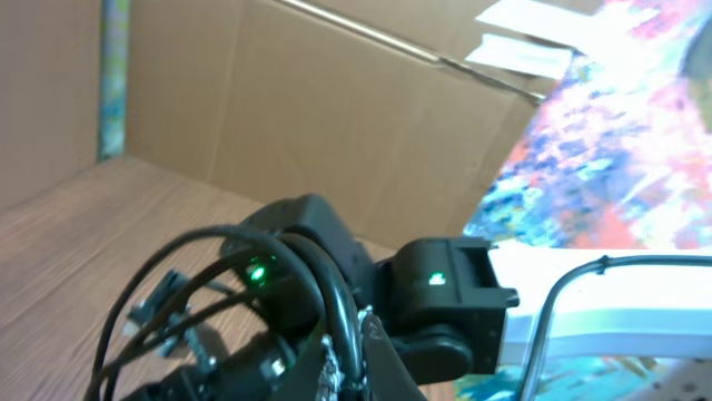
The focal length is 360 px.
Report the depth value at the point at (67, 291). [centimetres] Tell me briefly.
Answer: The estimated depth of the point at (67, 291) from the camera is 51.9 cm.
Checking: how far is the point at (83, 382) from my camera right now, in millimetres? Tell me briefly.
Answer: The estimated depth of the point at (83, 382) from the camera is 430 mm.
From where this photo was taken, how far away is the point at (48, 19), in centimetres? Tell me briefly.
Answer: From where the picture was taken, the point at (48, 19) is about 55.8 cm away.
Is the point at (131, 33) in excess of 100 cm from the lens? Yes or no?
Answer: no
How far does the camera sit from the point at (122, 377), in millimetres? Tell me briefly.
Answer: The z-distance from the camera to the point at (122, 377) is 450 mm.
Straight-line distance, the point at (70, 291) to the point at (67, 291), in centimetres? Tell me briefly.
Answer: The straight-line distance between the point at (70, 291) and the point at (67, 291) is 0.4 cm.
